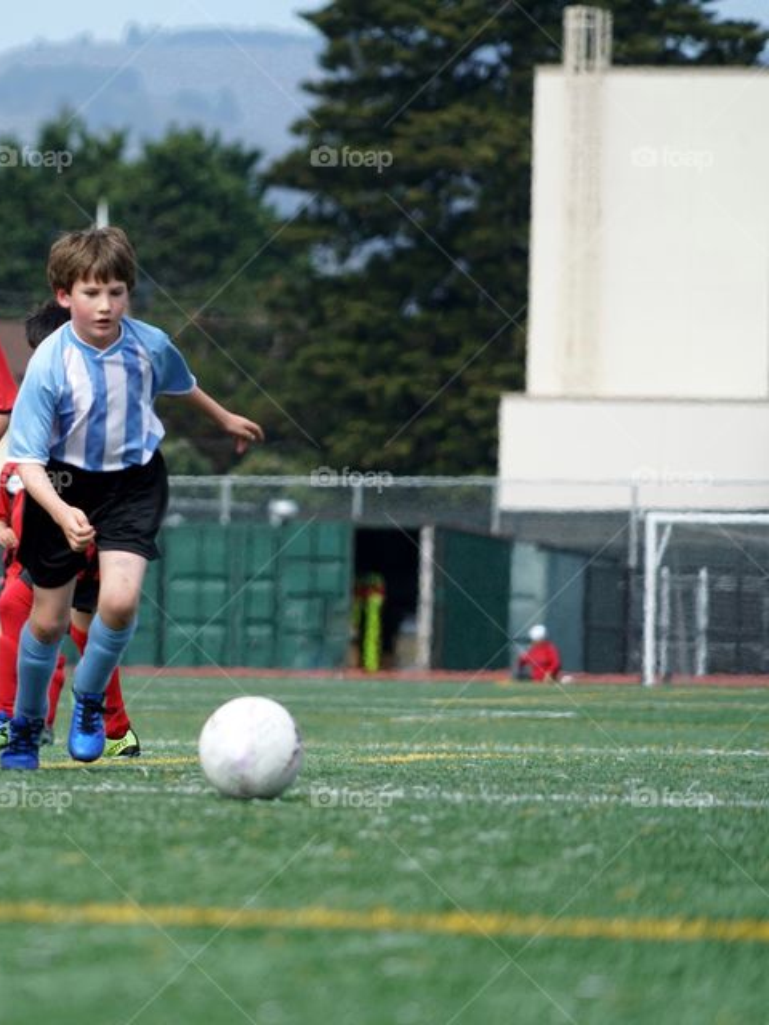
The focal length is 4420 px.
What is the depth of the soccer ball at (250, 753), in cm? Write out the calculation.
Opposite edges: (197, 747), (302, 747)
Real size ~ 27.8 cm
Apparent size = 302 - 197 = 105 px
Depth = focal length * real size / apparent size = 4420 * 27.8 / 105 = 1170.2 cm
